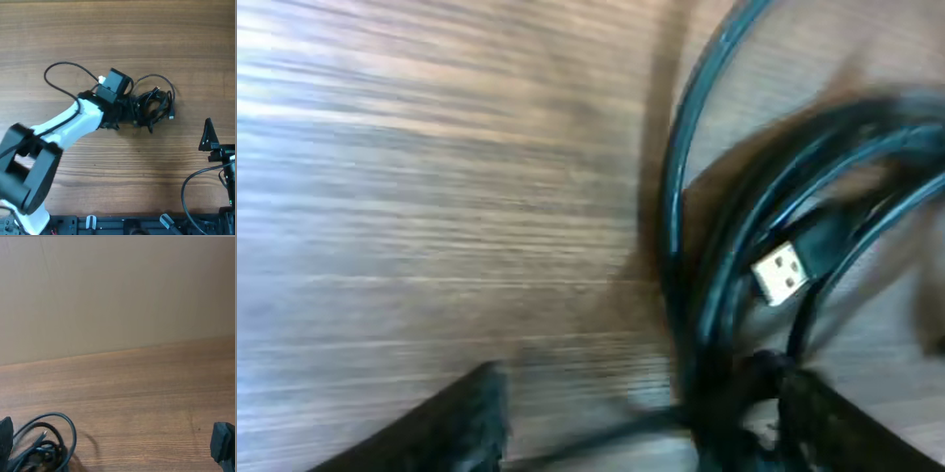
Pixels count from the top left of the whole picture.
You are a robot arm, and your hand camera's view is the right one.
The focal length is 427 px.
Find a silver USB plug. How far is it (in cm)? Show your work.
Pixel: (781, 273)
Edge pixels: (760, 286), (800, 263)
Size in pixels = √((800 − 760)² + (286 − 263)²) = 46 px
True size ≈ 1.3 cm
Distance from the camera = focal length × true size / size in pixels = 427 × 1.3 / 46 = 12.1 cm
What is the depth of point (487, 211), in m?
0.10
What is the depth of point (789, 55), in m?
0.12
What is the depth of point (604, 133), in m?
0.10
